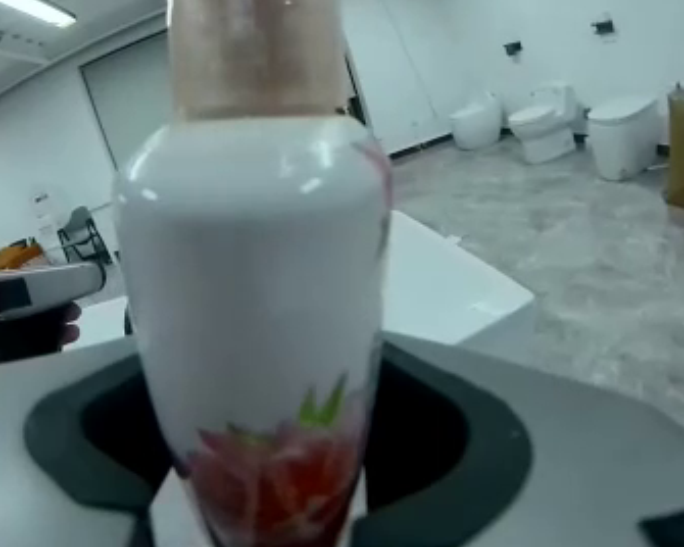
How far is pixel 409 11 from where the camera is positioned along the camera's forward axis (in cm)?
323.1

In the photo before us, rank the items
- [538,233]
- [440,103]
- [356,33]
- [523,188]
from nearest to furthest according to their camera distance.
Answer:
1. [538,233]
2. [523,188]
3. [356,33]
4. [440,103]

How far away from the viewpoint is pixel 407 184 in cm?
315.8

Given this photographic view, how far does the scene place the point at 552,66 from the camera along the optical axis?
2534mm

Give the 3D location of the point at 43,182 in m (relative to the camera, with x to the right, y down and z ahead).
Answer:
(-4.056, -0.975, 2.892)

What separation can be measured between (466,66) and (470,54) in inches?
8.02

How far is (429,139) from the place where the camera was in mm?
4097

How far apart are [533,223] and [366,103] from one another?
2789 millimetres

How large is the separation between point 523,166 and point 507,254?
145.7 centimetres

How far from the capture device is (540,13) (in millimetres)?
2239

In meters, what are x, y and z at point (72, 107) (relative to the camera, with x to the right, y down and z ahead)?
(-3.466, -1.957, 2.603)

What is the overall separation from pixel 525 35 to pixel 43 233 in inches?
256.41

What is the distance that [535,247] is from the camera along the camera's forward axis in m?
1.753

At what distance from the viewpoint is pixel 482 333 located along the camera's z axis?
0.702 metres

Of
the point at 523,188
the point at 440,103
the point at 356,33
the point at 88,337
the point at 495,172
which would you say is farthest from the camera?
the point at 440,103

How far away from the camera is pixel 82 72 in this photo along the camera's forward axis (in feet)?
8.206

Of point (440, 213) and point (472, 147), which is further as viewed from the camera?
point (472, 147)

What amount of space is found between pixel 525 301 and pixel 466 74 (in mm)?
4268

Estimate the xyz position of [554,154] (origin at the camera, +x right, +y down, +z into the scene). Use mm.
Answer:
(2077, -985, 2621)

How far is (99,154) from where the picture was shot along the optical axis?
118.79 inches

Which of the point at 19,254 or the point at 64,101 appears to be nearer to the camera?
the point at 64,101

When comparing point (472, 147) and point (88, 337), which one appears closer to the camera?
point (88, 337)

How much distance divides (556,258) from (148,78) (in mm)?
4482
